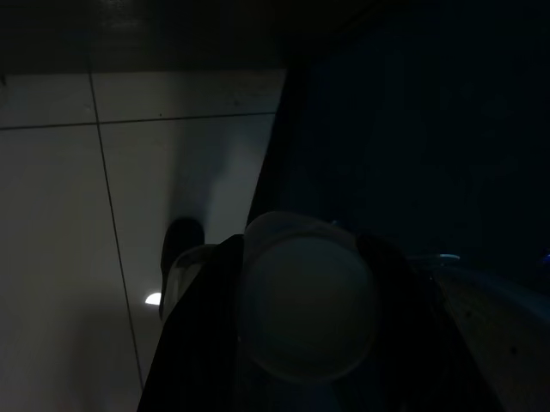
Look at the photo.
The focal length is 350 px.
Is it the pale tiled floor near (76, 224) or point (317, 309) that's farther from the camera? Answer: The pale tiled floor near (76, 224) lies farther out.
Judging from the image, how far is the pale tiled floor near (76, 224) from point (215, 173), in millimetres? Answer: About 241 millimetres.
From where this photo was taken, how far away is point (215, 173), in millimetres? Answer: It's about 603 millimetres away.
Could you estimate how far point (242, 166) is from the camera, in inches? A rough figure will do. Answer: I'd say 24 inches.
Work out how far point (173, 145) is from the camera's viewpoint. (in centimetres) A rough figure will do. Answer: Estimated at 58 centimetres.
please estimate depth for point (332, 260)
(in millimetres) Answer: It's 92 millimetres away.
